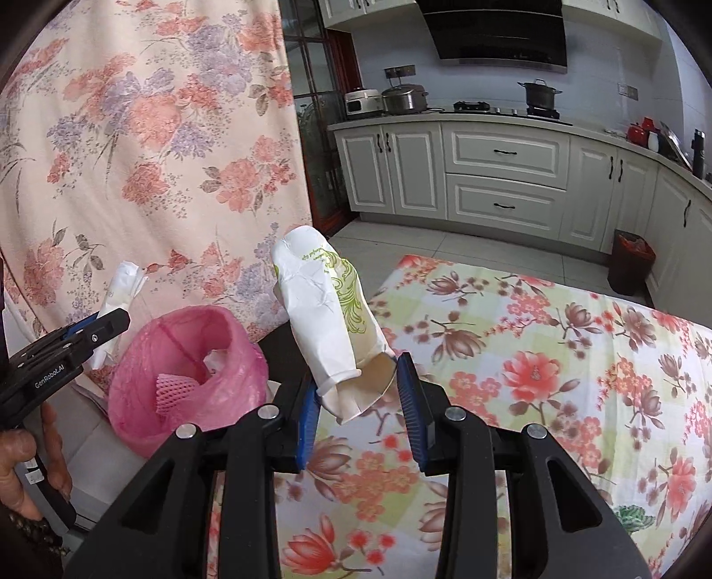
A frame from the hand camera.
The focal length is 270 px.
more remote of the spot at pixel (411, 477) and the spot at pixel (468, 244): spot at pixel (468, 244)
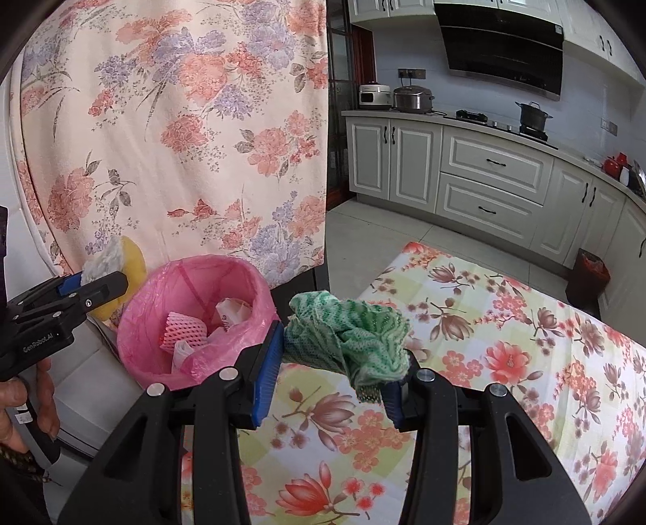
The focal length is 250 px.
more remote of the spot at pixel (445, 310) and the spot at pixel (342, 179): spot at pixel (342, 179)
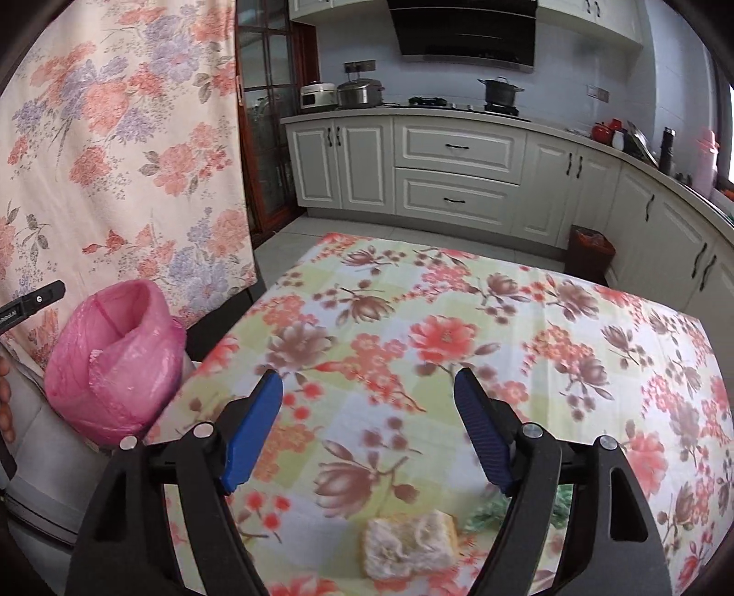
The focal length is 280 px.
more remote of the spot at pixel (462, 383) and the spot at pixel (299, 267): spot at pixel (299, 267)
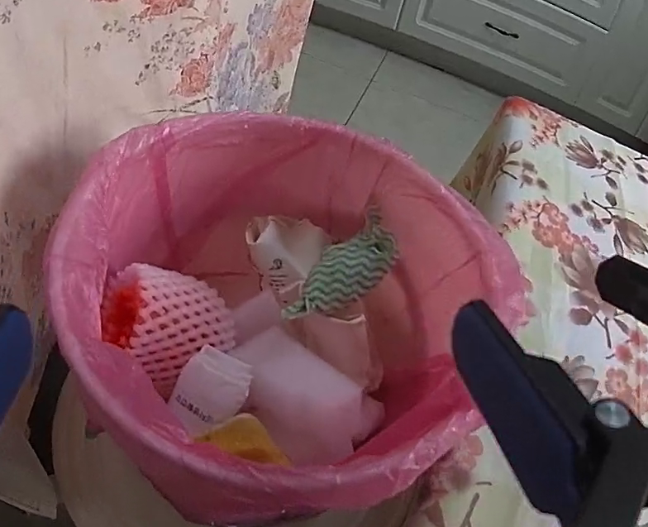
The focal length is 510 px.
more remote of the spot at pixel (437, 165) and the spot at pixel (438, 232): spot at pixel (437, 165)
